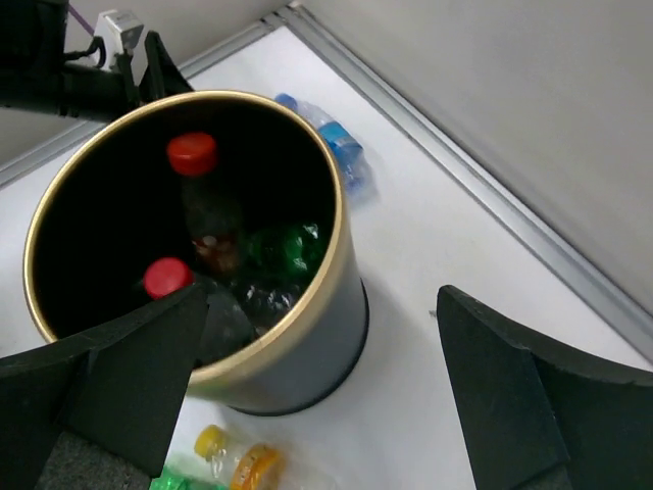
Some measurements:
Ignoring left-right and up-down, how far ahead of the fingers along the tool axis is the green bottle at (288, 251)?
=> The gripper's remaining advance to be level with the green bottle at (288, 251) is 17.2 centimeters.
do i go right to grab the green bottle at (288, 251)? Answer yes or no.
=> No
